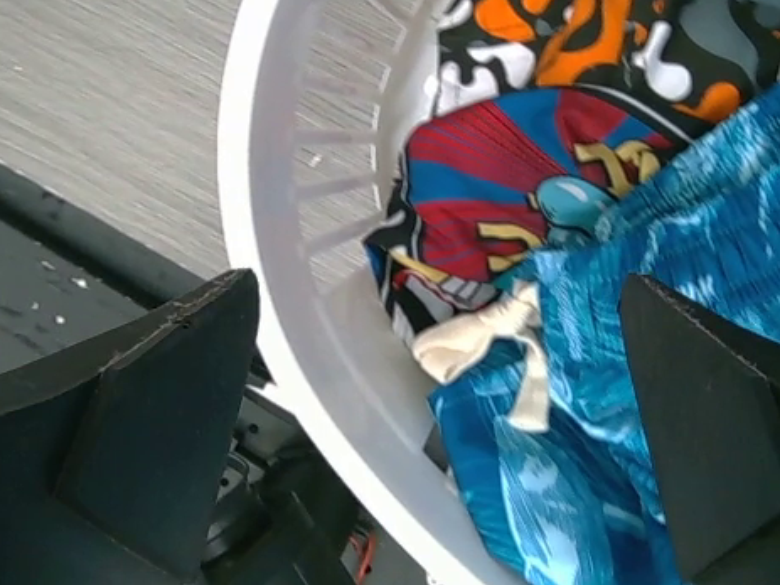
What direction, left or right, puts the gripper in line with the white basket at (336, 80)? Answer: Left, as far as I can tell.
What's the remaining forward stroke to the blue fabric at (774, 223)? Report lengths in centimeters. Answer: Looks like 6.4 centimeters.
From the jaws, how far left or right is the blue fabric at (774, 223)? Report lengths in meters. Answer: Looks like 0.118 meters to the right.
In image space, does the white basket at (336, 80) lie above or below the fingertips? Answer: In the picture, the white basket at (336, 80) is above the fingertips.
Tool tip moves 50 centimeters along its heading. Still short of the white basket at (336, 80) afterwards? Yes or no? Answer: No
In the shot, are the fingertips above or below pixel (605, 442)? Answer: The fingertips appear above pixel (605, 442) in the shot.
